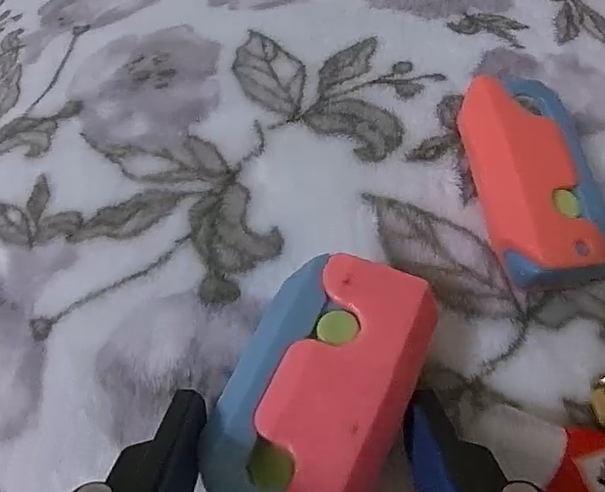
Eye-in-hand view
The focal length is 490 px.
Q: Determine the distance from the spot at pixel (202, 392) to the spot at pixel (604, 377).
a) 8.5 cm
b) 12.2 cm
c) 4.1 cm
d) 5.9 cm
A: b)
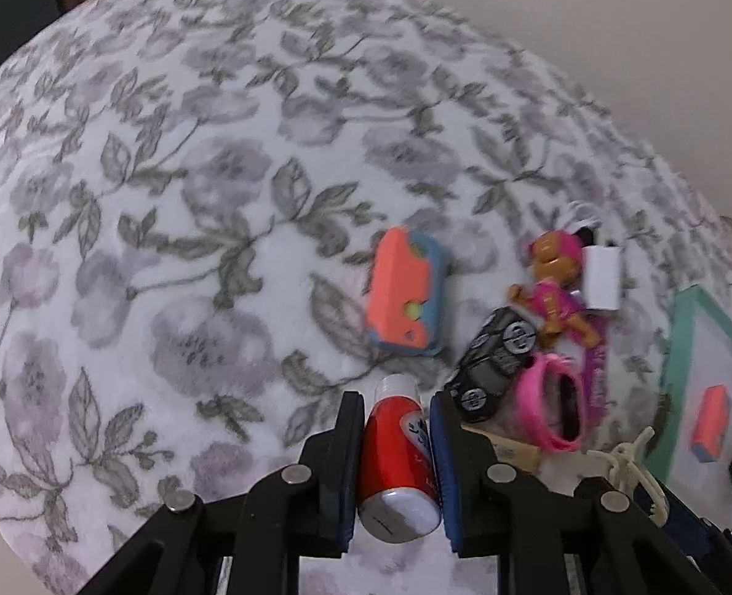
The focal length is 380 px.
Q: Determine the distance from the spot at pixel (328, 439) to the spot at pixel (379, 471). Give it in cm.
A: 1.7 cm.
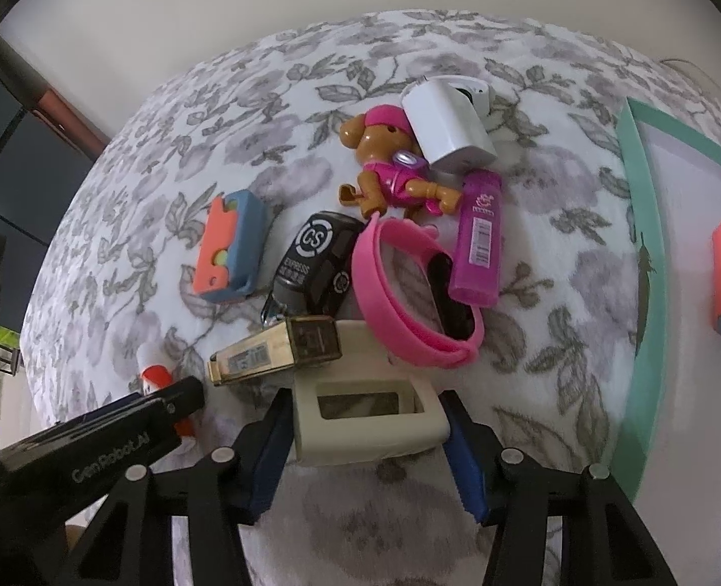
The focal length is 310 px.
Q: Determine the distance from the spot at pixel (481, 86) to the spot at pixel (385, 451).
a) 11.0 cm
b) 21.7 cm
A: b)
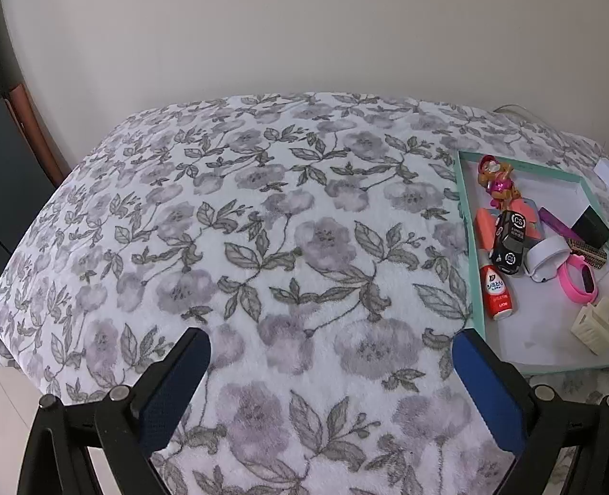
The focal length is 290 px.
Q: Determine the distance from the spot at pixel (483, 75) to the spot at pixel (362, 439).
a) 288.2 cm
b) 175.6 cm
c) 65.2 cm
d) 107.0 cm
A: c)
